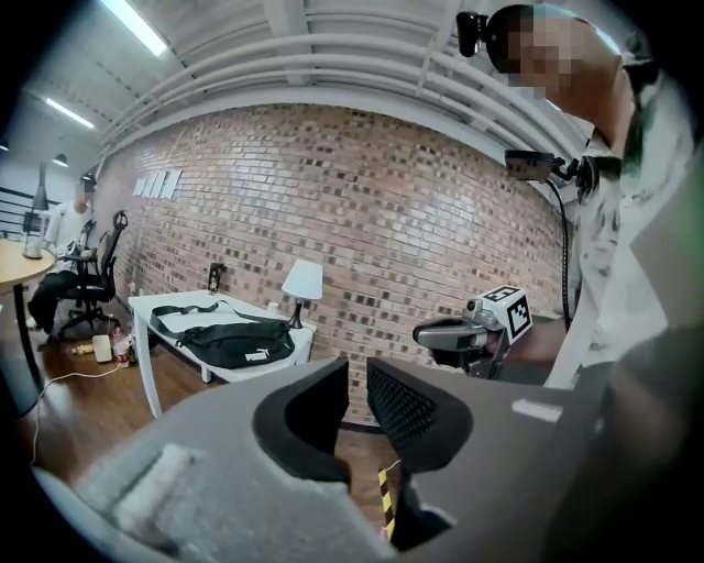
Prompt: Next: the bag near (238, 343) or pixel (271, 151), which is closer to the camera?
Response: The bag near (238, 343)

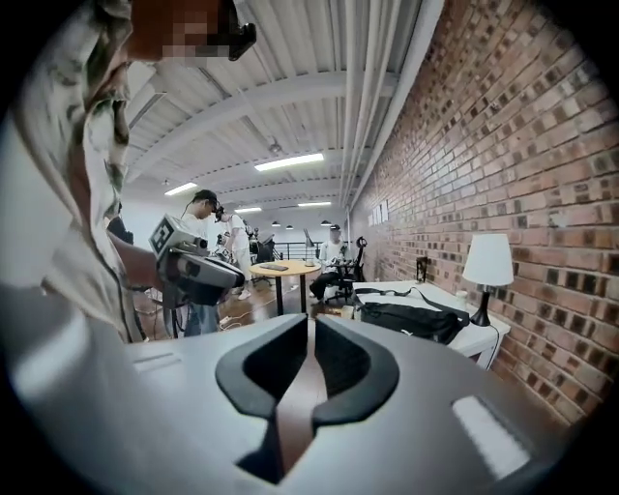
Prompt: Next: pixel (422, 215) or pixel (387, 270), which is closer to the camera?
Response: Pixel (422, 215)

